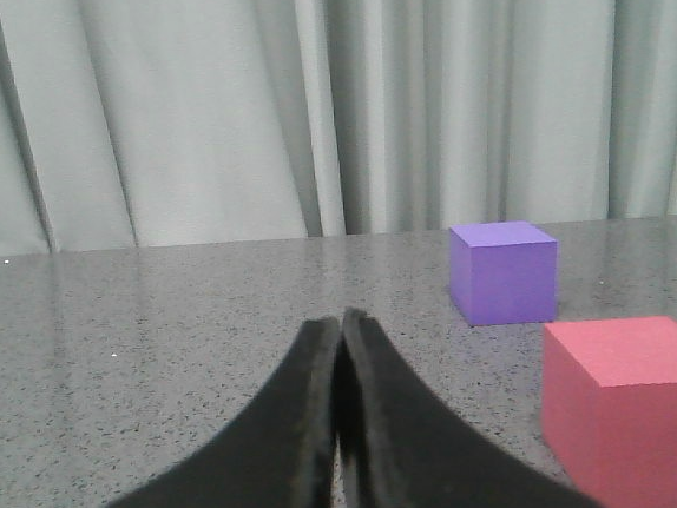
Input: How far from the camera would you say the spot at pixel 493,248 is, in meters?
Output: 0.404 m
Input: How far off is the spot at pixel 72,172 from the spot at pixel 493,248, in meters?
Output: 0.474 m
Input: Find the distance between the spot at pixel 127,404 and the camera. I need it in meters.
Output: 0.348 m
